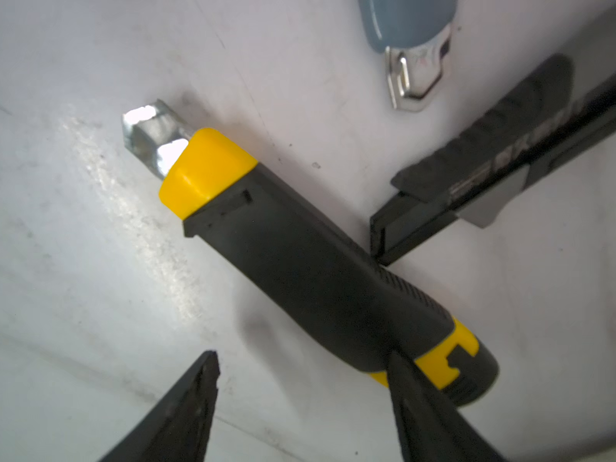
How much distance separates the camera from point (337, 234) in m? Leave out the unit.

0.087

Distance of point (246, 41) from the lens in m? Leave out the unit.

0.079

Camera-wise, point (21, 202) or point (322, 385), which is closer?

point (21, 202)

Report the depth value at point (133, 233). In m, please. Leave out the unit.

0.094

Find the depth of point (486, 146). In m, please. Leave out the unit.

0.078

In three-dimensional space, how far apart are point (486, 146) and point (21, 202) in m? Leave out the unit.

0.154

